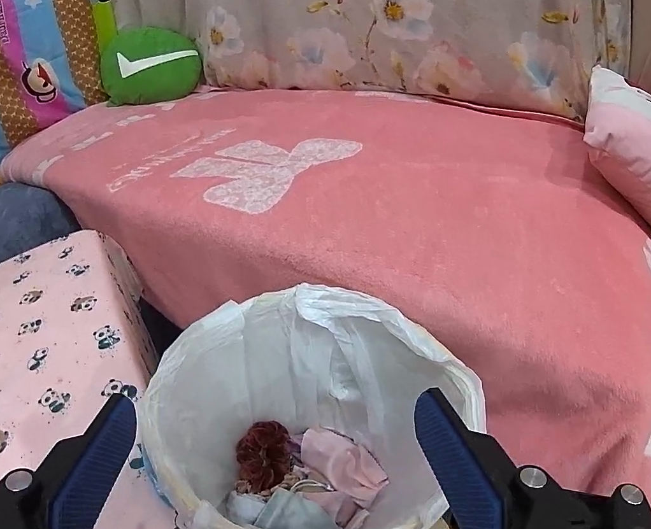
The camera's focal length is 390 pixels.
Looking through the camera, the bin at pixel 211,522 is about 177 mm away.
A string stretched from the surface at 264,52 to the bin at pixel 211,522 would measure 1165 mm.
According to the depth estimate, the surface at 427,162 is 560 mm from the camera.
